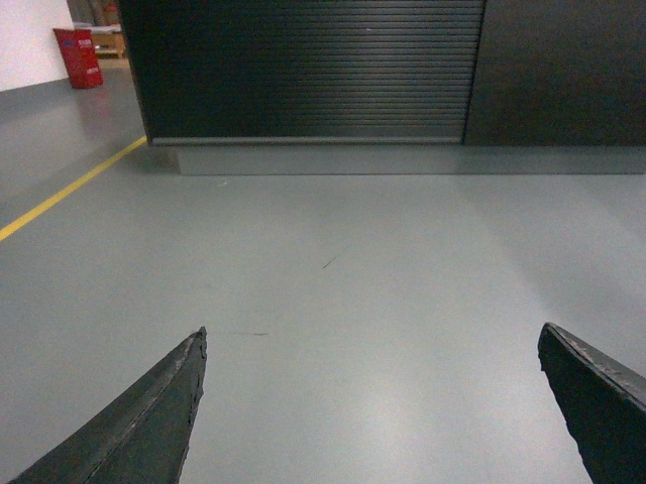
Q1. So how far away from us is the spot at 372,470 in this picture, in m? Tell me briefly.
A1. The spot at 372,470 lies at roughly 0.690 m from the camera.

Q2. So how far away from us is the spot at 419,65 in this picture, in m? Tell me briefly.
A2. The spot at 419,65 lies at roughly 1.594 m from the camera.

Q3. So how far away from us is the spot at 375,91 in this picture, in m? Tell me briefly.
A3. The spot at 375,91 lies at roughly 1.645 m from the camera.

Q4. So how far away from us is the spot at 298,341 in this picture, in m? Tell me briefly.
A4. The spot at 298,341 lies at roughly 0.951 m from the camera.

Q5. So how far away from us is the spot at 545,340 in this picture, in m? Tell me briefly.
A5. The spot at 545,340 lies at roughly 0.103 m from the camera.

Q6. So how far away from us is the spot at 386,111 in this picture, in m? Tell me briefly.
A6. The spot at 386,111 lies at roughly 1.684 m from the camera.

